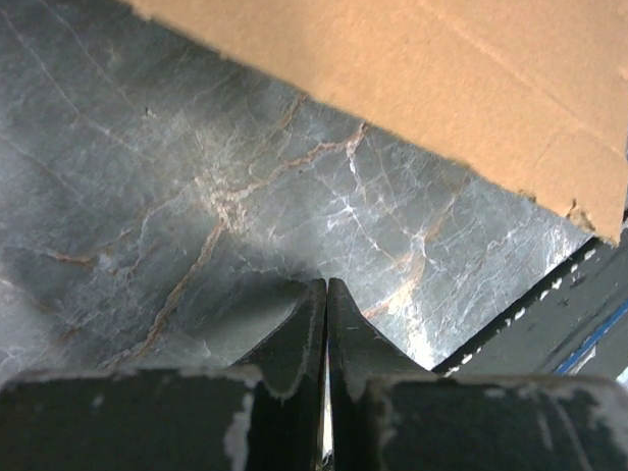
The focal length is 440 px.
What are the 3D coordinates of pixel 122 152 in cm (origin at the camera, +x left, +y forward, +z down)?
(4.8, 11.3, -2.1)

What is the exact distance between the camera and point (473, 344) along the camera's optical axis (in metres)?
0.208

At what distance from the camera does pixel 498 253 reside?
0.202 m

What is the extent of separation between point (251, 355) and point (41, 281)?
0.196 ft

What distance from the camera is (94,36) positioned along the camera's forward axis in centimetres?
10.5

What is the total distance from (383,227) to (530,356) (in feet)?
0.449

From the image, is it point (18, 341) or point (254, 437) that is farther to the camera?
point (18, 341)

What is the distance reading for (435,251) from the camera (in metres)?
0.179

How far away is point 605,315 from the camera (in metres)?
0.272

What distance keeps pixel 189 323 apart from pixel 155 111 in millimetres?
60

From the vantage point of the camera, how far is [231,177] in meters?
0.129

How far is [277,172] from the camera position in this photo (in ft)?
0.445

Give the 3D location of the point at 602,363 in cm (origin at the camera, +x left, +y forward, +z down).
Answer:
(-18.9, 27.9, 8.4)

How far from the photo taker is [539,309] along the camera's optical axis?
0.230 m

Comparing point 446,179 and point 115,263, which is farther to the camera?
point 446,179

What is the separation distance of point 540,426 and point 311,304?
90mm

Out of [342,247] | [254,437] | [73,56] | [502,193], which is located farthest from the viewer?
[502,193]

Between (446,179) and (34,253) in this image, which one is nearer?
(34,253)

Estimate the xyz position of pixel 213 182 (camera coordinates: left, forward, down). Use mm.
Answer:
(28, 126, -15)

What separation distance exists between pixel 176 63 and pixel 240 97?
0.73 inches

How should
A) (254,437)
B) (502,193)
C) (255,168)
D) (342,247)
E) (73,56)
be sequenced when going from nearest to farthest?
(254,437), (73,56), (255,168), (342,247), (502,193)

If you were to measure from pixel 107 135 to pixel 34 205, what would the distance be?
0.024 meters

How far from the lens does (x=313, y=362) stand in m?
0.086
